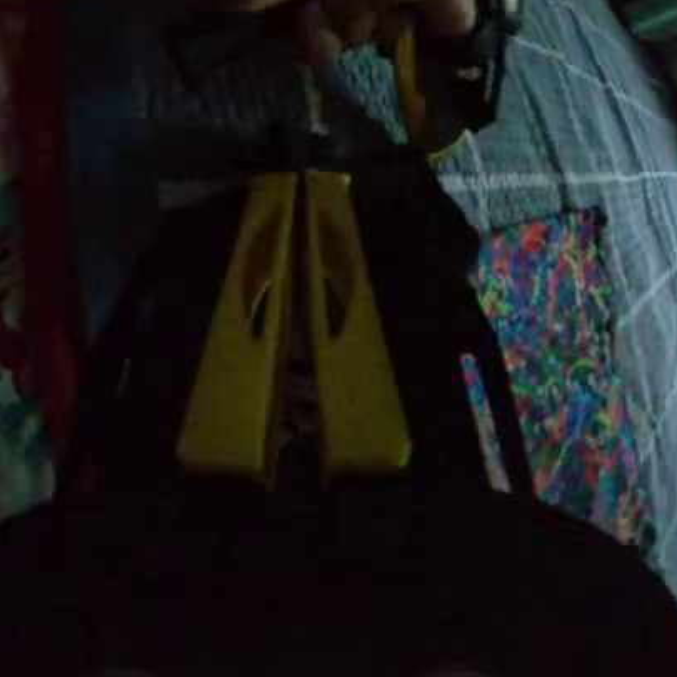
Can you tell me whether point x=184, y=134 or point x=371, y=67 is closer to the camera?
point x=184, y=134

What's the camera's distance to point x=137, y=240 (millimeters)? Just the number.
215

Report the depth value at point x=579, y=354. Report lengths in millimeters. Just the number.
533

Report the depth value at point x=59, y=0. Report lengths in millimeters. Just the number.
178

Guess how far point x=282, y=110 is from the lens. Report lengths in millimeters. Just the number.
274

What is the distance between the camera and point x=549, y=487 (millimeters)? Just the number.
469

Kindly provide the distance between point x=137, y=240 and point x=184, y=134. Report lengths in millimeters. Just the number.
67

